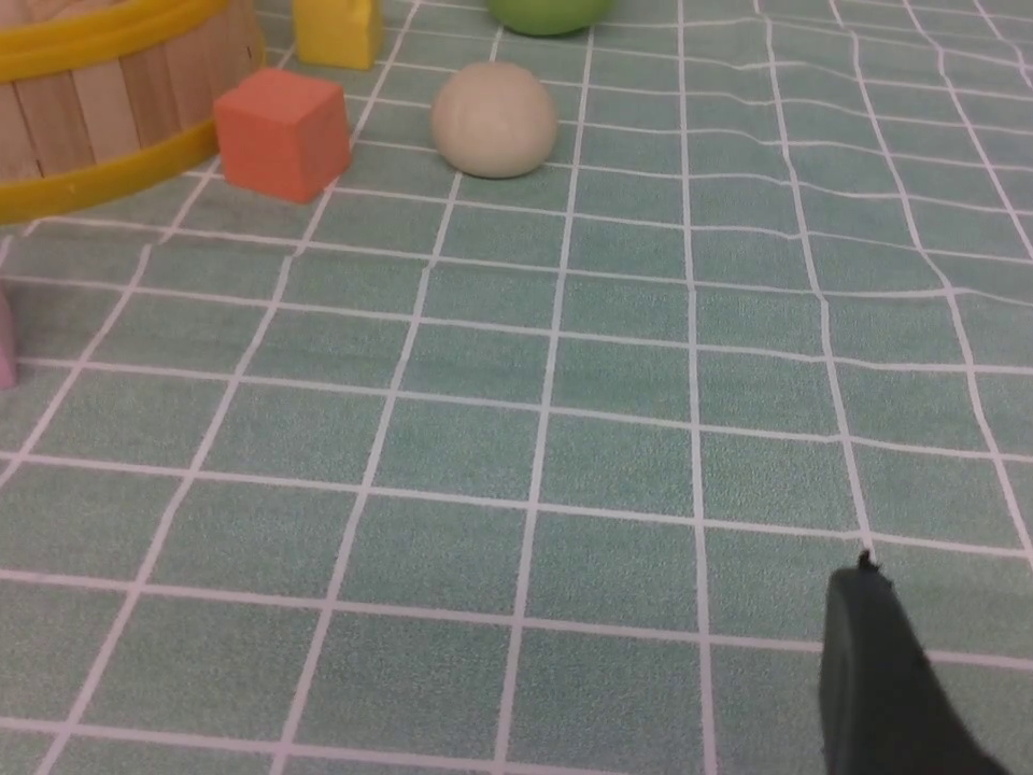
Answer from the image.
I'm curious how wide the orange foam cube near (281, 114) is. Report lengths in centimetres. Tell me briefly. About 5.3 centimetres, judging by the image.
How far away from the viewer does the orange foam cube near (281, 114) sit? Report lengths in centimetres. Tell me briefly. Maybe 37.7 centimetres.
